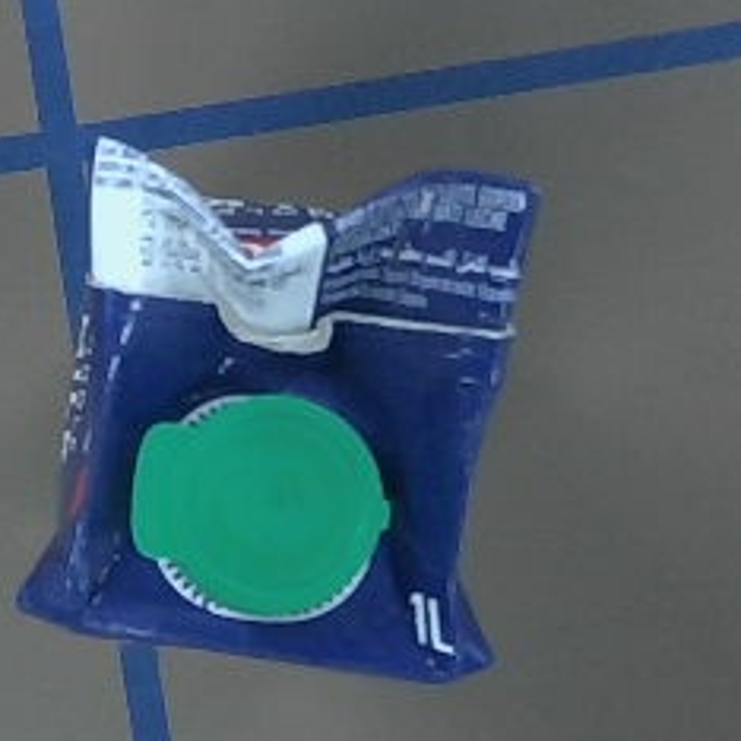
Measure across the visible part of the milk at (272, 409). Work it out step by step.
Real span ≈ 6.0 cm
Opposite edges: (69, 389), (485, 430)
Apparent span = √((485 - 69)² + (430 - 389)²) = 418 px
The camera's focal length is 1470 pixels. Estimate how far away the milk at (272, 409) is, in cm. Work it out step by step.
Depth = focal length × real span / apparent span = 1470 × 6.0 / 418 = 21.1 cm
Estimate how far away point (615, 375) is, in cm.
39.7
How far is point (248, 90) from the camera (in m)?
0.40
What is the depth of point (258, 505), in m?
0.20
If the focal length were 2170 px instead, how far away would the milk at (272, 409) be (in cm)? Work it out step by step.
Depth = focal length × real span / apparent span = 2170 × 6.0 / 418 = 31.1 cm
